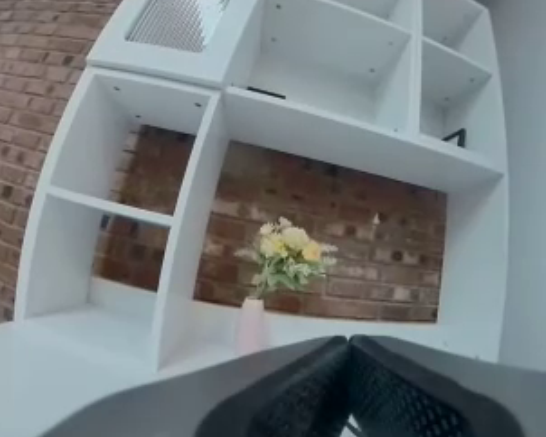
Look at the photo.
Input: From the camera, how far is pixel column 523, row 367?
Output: 607mm
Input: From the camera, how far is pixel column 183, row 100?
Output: 518mm
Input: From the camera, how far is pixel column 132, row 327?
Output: 580mm
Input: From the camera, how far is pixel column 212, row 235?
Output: 760mm
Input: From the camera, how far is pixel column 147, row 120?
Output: 659mm
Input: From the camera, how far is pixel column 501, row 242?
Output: 496mm
